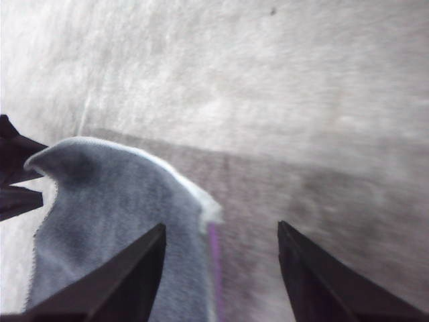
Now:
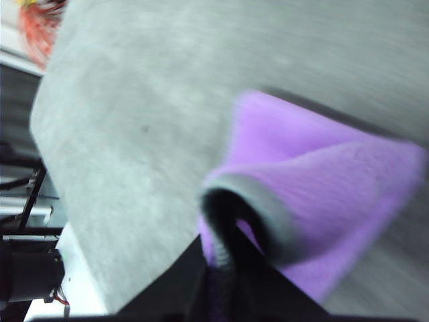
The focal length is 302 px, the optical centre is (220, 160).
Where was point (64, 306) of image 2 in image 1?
out of view
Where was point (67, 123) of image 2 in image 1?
out of view
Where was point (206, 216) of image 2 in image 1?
moved
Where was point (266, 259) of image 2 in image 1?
on the gripper
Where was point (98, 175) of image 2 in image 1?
out of view
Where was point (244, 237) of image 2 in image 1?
on the gripper
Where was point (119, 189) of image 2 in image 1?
out of view
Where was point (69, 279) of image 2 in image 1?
out of view
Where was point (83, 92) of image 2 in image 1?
out of view
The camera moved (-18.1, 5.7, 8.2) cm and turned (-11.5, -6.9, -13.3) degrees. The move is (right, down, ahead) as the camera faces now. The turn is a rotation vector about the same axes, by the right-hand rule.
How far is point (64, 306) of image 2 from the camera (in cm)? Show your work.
Same point in image 1: out of view, so can't triangulate
Depth: about 39.8 cm
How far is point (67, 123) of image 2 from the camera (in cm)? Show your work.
Same point in image 1: out of view, so can't triangulate
Depth: about 51.1 cm
